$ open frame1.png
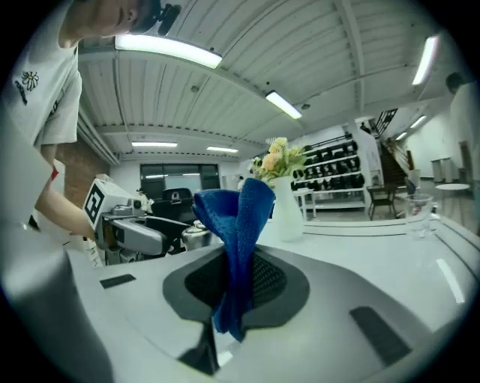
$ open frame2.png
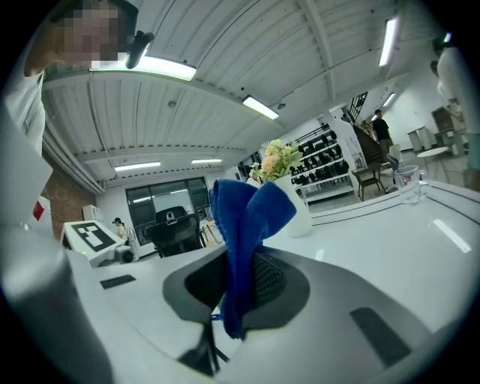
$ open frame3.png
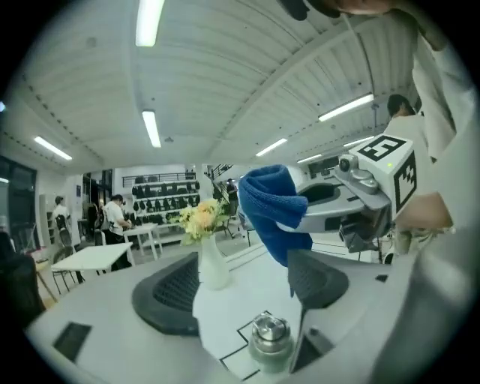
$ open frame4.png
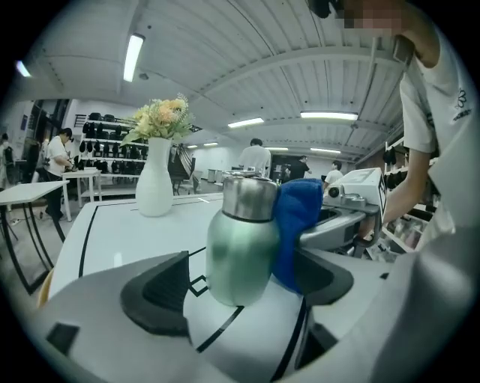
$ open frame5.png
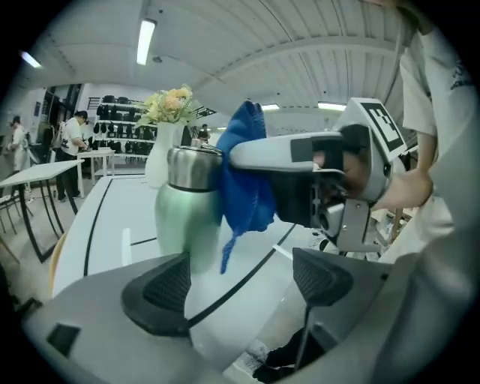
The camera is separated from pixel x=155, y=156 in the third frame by 2.98 m.
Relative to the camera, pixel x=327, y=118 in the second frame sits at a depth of 2.45 m.
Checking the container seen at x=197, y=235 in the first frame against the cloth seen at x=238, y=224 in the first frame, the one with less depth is the cloth.
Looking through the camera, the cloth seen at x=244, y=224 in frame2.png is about 0.09 m away.
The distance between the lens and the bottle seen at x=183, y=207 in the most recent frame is 0.09 m.
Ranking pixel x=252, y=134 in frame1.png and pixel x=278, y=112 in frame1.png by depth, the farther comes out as pixel x=252, y=134 in frame1.png.
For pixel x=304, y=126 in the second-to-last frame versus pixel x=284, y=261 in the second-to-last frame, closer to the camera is pixel x=284, y=261 in the second-to-last frame.
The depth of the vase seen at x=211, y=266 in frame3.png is 0.33 m.
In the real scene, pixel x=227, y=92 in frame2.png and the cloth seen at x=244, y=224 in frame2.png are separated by 2.44 m, point to point.
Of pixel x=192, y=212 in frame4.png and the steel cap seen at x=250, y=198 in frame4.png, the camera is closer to the steel cap seen at x=250, y=198 in frame4.png.
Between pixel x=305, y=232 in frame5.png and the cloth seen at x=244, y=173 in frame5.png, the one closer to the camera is the cloth seen at x=244, y=173 in frame5.png.
